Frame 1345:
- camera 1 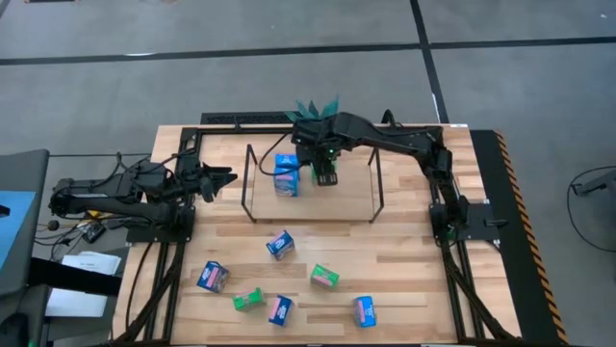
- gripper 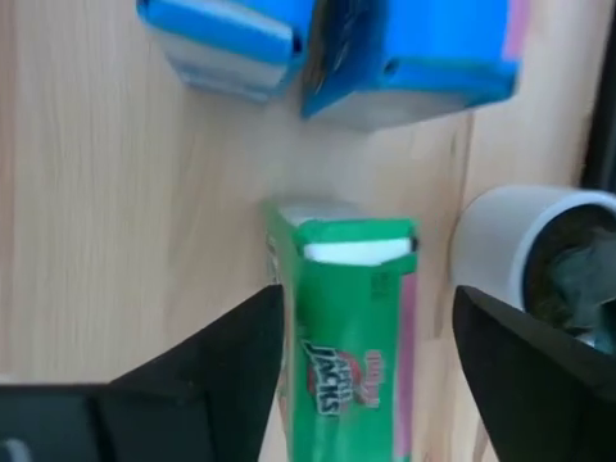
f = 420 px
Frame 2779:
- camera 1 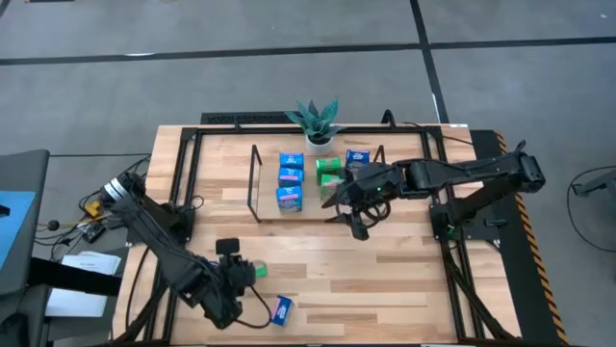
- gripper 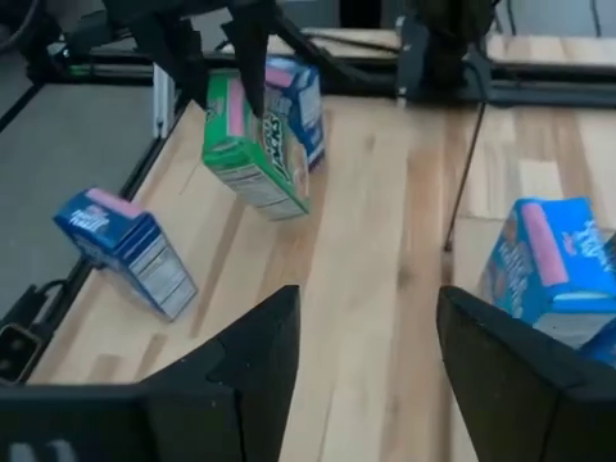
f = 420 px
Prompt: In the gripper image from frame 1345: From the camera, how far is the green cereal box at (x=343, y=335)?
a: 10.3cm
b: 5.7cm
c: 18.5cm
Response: a

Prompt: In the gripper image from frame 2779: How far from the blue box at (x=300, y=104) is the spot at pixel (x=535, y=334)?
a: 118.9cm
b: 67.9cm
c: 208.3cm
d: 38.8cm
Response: d

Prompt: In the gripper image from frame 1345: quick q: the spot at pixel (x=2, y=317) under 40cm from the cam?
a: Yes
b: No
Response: a

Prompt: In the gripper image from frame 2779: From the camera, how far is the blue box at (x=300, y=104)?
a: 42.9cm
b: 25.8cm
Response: a

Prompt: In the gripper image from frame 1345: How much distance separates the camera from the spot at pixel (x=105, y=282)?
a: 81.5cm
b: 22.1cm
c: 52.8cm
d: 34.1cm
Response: b

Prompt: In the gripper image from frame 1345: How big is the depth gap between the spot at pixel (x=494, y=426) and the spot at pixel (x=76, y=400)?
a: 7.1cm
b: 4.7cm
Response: b

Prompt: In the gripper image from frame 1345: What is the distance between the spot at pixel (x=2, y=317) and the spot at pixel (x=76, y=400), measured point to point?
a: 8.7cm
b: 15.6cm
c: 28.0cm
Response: c

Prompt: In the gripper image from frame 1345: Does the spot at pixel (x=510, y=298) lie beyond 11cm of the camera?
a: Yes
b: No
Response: a

